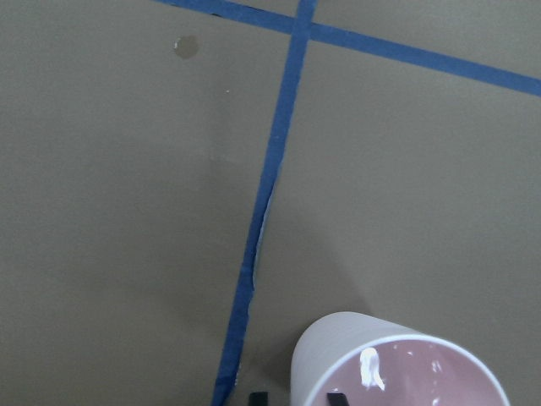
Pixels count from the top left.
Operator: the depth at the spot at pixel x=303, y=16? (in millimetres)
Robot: Its depth is about 220mm.
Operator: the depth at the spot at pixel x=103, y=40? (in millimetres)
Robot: Its depth is about 211mm.
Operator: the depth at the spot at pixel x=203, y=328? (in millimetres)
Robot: Its depth is about 208mm.
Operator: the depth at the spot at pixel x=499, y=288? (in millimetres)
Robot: Its depth is about 222mm.
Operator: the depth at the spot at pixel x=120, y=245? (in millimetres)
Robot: Its depth is about 207mm.
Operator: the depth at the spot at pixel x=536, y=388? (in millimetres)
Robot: Its depth is about 221mm.
